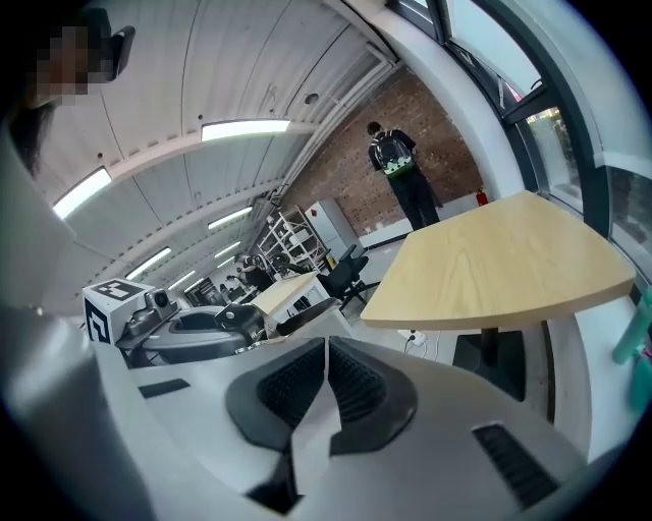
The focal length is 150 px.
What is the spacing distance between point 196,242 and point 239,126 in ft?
13.523

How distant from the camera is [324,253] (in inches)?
81.27

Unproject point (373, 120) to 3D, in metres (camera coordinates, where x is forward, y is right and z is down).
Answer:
(1.999, 0.773, -2.348)

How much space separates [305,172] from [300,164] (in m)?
0.398

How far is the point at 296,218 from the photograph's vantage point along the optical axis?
437.7 cm

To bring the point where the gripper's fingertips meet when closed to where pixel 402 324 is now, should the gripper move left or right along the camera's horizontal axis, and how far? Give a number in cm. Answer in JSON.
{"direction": "right", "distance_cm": 18.0}

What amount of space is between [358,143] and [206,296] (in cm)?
642.4

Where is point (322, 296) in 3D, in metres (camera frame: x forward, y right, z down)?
(1.163, -0.037, 0.281)

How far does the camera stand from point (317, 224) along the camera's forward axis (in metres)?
3.333

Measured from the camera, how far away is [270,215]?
179.71 inches

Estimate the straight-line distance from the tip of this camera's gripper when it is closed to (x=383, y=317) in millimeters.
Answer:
307

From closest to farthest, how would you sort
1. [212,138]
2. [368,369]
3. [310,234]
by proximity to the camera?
1. [368,369]
2. [212,138]
3. [310,234]

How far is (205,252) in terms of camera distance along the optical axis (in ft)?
15.045

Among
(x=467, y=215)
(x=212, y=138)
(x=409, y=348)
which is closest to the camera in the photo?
(x=467, y=215)

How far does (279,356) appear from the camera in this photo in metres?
0.084

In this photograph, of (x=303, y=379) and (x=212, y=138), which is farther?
(x=212, y=138)

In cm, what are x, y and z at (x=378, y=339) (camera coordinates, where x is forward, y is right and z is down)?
(115.7, 42.3, 65.6)

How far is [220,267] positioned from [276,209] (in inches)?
119.49

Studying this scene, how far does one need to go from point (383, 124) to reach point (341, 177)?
4.208 ft

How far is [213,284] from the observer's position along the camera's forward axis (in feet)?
15.430

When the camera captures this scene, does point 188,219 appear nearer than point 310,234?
Yes

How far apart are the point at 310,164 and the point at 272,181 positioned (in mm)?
1223

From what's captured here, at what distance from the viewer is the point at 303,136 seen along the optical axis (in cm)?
270.5

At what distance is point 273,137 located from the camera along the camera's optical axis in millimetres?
2257

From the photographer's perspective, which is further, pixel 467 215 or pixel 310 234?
pixel 310 234

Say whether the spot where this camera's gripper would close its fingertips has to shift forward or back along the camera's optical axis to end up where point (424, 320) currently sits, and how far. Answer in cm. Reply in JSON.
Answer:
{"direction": "forward", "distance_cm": 16.9}

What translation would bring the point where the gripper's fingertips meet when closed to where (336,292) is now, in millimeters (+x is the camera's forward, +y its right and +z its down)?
(1443, 103, 279)
